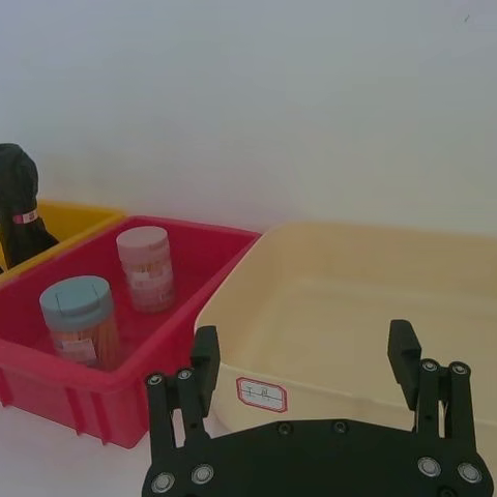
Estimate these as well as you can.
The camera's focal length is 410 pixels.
Input: Set the gripper width for the pink-lidded jar at (144, 249): how wide is it? Answer in a sentence.
Output: The real width of the pink-lidded jar at (144, 249) is roughly 4.5 centimetres.
Input: I'd like the real length of the pink-lidded jar at (144, 249), please. Answer in a sentence.
Output: The longest visible dimension of the pink-lidded jar at (144, 249) is 9.0 centimetres.
Input: Report the depth value at the garbage bag at (6, 170). Tell me briefly.
Output: The garbage bag at (6, 170) sits 40.8 centimetres from the camera.
Input: Estimate, in the real 3D scene, the distance from the garbage bag at (6, 170) to the yellow bin at (72, 223). Answer in a sentence.
Output: The actual distance between the garbage bag at (6, 170) and the yellow bin at (72, 223) is close to 13.4 centimetres.
